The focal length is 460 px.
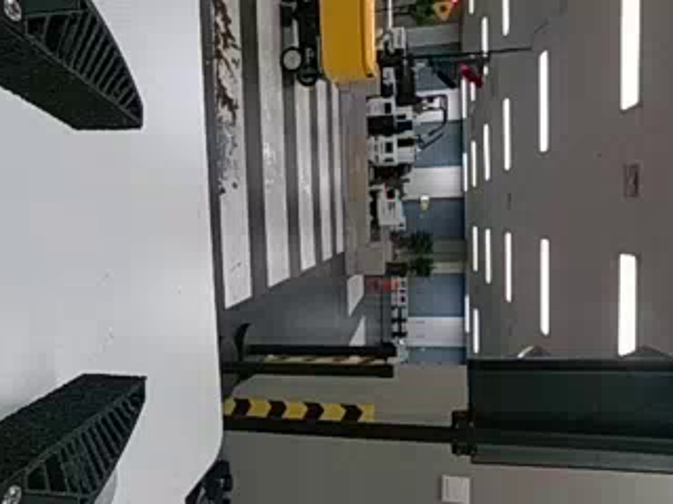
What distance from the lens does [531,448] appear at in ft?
4.638

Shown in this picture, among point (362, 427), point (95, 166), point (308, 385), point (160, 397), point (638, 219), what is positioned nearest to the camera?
point (95, 166)

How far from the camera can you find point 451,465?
2.141 m

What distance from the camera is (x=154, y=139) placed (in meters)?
0.464

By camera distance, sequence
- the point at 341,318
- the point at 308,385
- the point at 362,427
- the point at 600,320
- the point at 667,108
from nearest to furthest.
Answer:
the point at 362,427, the point at 308,385, the point at 667,108, the point at 600,320, the point at 341,318

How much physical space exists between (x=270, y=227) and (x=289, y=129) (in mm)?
1003

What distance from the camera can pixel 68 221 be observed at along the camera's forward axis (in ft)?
1.121

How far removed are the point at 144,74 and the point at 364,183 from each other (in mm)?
7561

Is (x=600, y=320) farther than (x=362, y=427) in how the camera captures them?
Yes

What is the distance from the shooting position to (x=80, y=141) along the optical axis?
1.176 feet

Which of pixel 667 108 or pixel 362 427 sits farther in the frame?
pixel 667 108

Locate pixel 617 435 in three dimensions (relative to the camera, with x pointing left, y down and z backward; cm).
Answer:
(-79.9, 52.6, -133.5)

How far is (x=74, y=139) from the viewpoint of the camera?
13.83 inches

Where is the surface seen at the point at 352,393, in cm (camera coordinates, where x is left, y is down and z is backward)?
(-8.3, 77.4, -249.8)

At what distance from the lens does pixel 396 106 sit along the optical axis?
9.568 m

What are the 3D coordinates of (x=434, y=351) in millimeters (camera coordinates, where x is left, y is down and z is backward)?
(-2871, 2957, -13677)

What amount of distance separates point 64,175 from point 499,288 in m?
9.440

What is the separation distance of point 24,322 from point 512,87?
857.5 centimetres

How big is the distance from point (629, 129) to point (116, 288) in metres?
4.248

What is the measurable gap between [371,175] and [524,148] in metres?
3.393

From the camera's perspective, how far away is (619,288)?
390.8 centimetres

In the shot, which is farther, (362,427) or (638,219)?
(638,219)

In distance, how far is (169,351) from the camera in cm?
48.5
